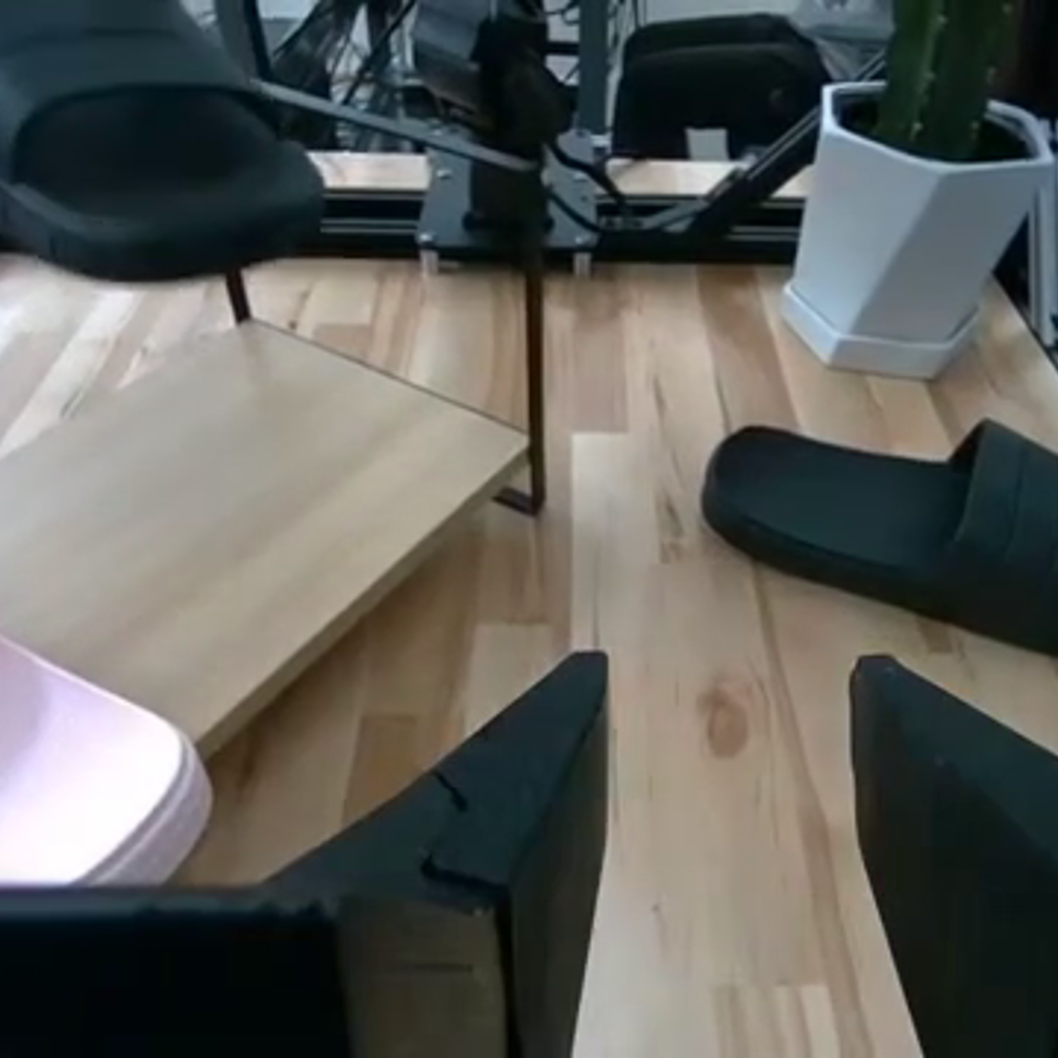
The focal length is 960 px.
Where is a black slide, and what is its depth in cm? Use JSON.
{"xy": [980, 539], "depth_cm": 43.3}
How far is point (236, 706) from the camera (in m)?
0.35
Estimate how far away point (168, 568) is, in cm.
40.3
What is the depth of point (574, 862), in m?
0.08
